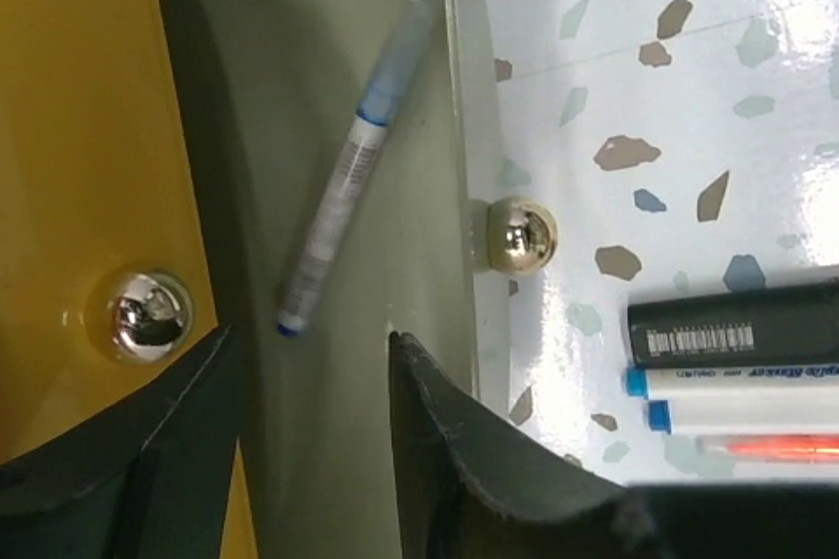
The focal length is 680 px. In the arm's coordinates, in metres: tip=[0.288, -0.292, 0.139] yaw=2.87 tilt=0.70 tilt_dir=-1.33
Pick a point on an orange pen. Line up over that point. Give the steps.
Orange pen: at (766, 448)
Where the gripper would land: (421, 247)
Offset right in the image ≈ 0.117 m
Offset up in the image ≈ -0.070 m
Image right, in the arm's axes = (cos(yaw), sin(yaw)) = (cos(2.87), sin(2.87)) = (-0.963, 0.268)
Image up, in the arm's axes = (-sin(yaw), cos(yaw)) = (-0.268, -0.963)
Move = offset right · image right + offset up · image up = 0.117 · (-0.963, 0.268) + (-0.070) · (-0.268, -0.963) = (-0.094, 0.099) m
Target = tip + move = (0.288, -0.292) + (-0.094, 0.099) = (0.194, -0.193) m
Distance to move = √((-0.094)² + 0.099²) = 0.137 m
Lined up already (within 0.02 m)? 0.137 ≥ 0.02, so no
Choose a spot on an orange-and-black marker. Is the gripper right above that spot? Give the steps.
Orange-and-black marker: at (832, 322)
Where the gripper would land: (421, 247)
Offset right in the image ≈ 0.126 m
Offset up in the image ≈ -0.018 m
Image right, in the arm's axes = (cos(yaw), sin(yaw)) = (cos(2.87), sin(2.87)) = (-0.963, 0.268)
Image up, in the arm's axes = (-sin(yaw), cos(yaw)) = (-0.268, -0.963)
Move = offset right · image right + offset up · image up = 0.126 · (-0.963, 0.268) + (-0.018) · (-0.268, -0.963) = (-0.117, 0.051) m
Target = tip + move = (0.288, -0.292) + (-0.117, 0.051) = (0.171, -0.241) m
Distance to move = √((-0.117)² + 0.051²) = 0.128 m
Lined up (within 0.02 m)? 0.128 ≥ 0.02, so no
